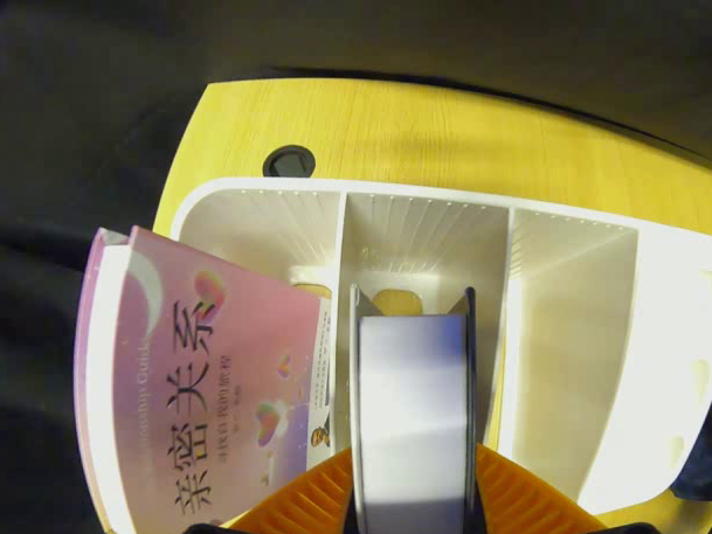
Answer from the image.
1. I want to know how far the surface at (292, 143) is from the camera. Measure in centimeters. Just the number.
39.8
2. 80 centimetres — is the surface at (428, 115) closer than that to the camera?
yes
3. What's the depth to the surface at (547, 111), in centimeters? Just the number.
38.9
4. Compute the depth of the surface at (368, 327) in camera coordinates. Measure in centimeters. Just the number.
10.9
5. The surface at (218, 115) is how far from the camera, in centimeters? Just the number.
40.8
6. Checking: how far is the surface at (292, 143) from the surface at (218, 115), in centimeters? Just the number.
11.7
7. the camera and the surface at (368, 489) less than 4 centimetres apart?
no
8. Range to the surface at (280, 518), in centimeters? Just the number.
8.0
